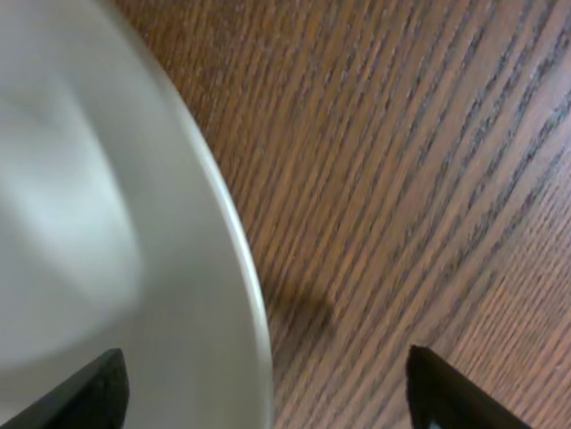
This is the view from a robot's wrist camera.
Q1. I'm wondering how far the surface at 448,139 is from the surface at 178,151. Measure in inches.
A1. 2.7 inches

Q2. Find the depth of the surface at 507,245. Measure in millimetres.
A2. 112 millimetres

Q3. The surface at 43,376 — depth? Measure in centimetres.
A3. 13.3 centimetres

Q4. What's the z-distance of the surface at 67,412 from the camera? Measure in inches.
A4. 2.7 inches

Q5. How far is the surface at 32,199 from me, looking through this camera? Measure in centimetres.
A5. 11.6 centimetres

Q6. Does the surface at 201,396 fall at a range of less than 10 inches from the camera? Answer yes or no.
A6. Yes

